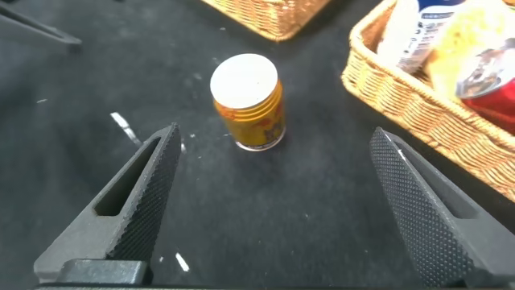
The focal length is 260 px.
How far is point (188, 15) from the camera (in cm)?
41.8
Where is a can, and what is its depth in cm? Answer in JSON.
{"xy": [245, 83], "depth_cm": 23.4}
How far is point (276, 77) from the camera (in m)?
0.231
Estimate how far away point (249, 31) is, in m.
0.383
